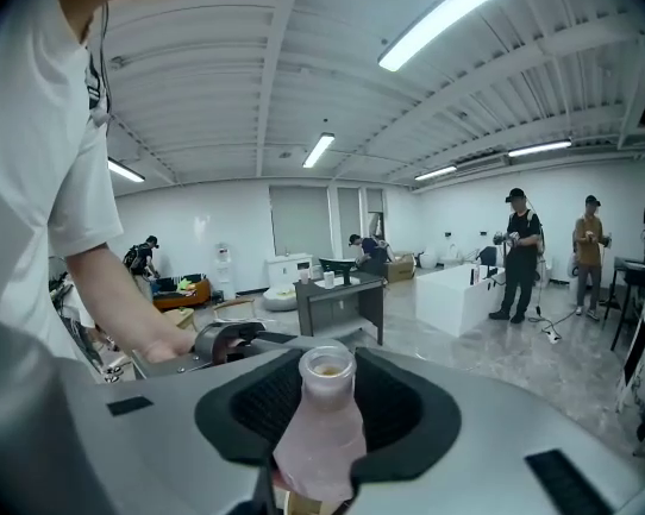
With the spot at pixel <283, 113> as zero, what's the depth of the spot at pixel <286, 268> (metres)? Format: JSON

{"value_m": 1.87}

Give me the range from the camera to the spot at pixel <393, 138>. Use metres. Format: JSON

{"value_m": 2.47}

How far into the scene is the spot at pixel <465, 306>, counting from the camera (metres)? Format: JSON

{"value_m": 1.59}

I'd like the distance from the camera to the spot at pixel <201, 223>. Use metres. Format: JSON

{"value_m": 3.58}

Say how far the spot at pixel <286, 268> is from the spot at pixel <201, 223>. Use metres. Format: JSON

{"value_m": 2.18}

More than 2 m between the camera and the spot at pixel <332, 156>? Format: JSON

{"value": true}

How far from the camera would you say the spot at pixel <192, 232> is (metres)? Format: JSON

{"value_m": 3.51}

